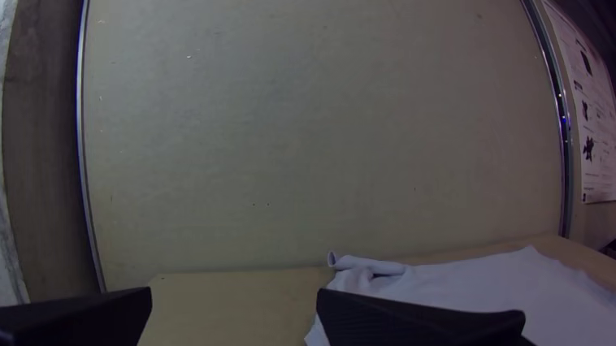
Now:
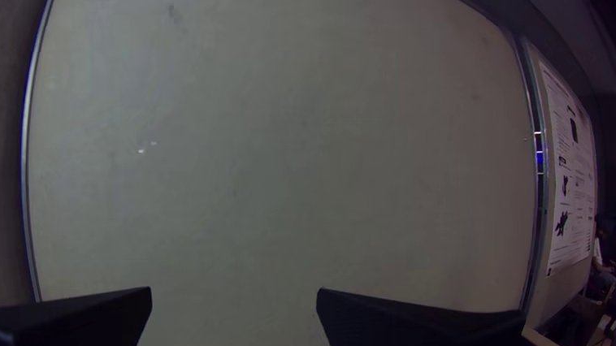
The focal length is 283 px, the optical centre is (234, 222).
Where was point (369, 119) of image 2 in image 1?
[379, 23]
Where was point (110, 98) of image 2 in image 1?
[158, 23]
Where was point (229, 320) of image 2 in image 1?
[277, 201]
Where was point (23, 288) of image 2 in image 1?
[73, 199]
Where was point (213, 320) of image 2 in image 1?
[262, 202]
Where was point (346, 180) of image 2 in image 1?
[368, 69]
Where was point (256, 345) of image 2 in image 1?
[306, 230]
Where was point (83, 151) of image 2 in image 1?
[135, 65]
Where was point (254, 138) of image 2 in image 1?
[283, 38]
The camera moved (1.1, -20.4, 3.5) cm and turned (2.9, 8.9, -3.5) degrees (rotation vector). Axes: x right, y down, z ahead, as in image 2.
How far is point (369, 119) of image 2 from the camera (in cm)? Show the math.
Same point in image 1: (379, 23)
Lens distortion: too large to triangulate
Depth ≈ 48.7 cm
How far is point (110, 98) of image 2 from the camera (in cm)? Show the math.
Same point in image 1: (158, 23)
Lens distortion: too large to triangulate
Depth ≈ 46.0 cm
